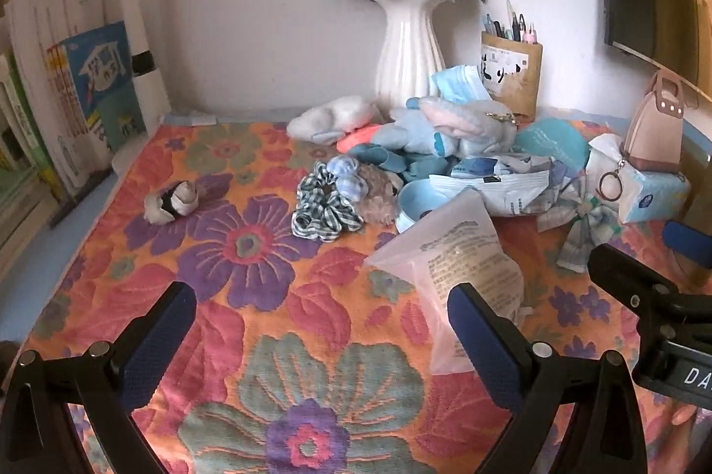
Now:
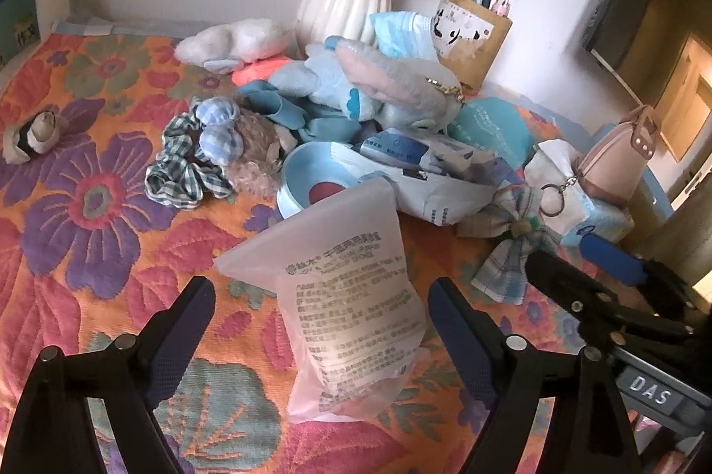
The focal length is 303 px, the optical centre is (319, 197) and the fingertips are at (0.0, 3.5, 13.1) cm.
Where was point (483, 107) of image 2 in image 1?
[540, 128]
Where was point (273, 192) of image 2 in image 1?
[393, 219]
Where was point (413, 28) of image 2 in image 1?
[466, 78]
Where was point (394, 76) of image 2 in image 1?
[461, 115]
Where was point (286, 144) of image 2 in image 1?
[396, 184]
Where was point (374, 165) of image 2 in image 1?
[463, 182]
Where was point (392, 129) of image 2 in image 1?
[469, 156]
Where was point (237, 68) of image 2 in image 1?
[340, 138]
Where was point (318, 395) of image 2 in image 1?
[452, 351]
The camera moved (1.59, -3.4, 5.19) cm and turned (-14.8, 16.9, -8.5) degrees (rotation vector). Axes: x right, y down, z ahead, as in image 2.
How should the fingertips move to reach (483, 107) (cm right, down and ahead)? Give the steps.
Same point in image 1: (540, 128)
Lens distortion: too large to triangulate
Depth by eye ≈ 28.1 cm
Right of the camera ≈ 17.7 cm
Down from the camera ≈ -9.7 cm
From the fingertips = (right, down, depth) - fingertips = (17.7, -9.7, 28.1) - (0.0, 3.5, 13.1) = (17.7, -13.2, 15.0) cm
Between the fingers? no
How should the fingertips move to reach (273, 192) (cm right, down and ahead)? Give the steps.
Same point in image 1: (393, 219)
Lens distortion: small
Corrected for the turn = (393, 219) rotated by (14.8, -16.9, 8.5) degrees = (304, 144)
Parallax in y = 144 - 192 = -48 px
Pixels from centre = 144 - 197 = -53 px
Depth = (focal length × move down - pixels from centre × move ahead) / parallax = (303 × (-3.4) - (-53) × 5.19) / (-48) = (-1030.2 - (-275.07)) / (-48) = -755.13 / (-48) = 15.7 cm
Right of the camera = (x - centre x) × depth / focal length = (273 - 319) × 15.7 / 303 = -2.4 cm
Down from the camera = (y - centre y) × depth / focal length = (192 - 197) × 15.7 / 303 = -0.3 cm
From the fingertips = (right, down, depth) - fingertips = (-2.4, -0.3, 15.7) - (0.0, 3.5, 13.1) = (-2.4, -3.8, 2.6) cm
Between the fingers? no
